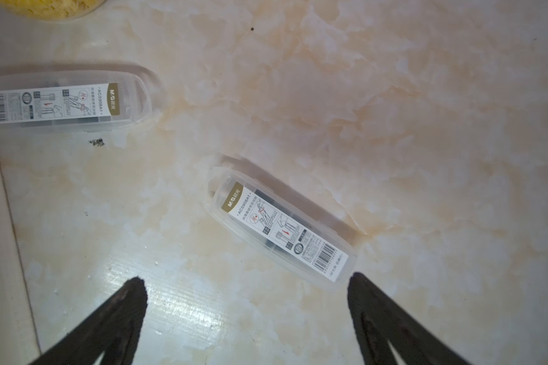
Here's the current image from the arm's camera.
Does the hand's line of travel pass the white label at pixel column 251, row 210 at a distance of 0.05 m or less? Yes
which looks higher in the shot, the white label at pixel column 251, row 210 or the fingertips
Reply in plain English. The white label at pixel column 251, row 210 is higher in the shot.
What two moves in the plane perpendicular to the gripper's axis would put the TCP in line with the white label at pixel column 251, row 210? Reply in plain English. To line the gripper up with the white label at pixel column 251, row 210 in its own frame, it should move 0.002 m right and 0.022 m down.
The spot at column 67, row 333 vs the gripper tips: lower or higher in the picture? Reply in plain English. In the picture, the spot at column 67, row 333 appears lower than the gripper tips.
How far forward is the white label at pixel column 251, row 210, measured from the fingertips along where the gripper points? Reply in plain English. The approach depth from the fingertips to the white label at pixel column 251, row 210 is about 0.083 m.
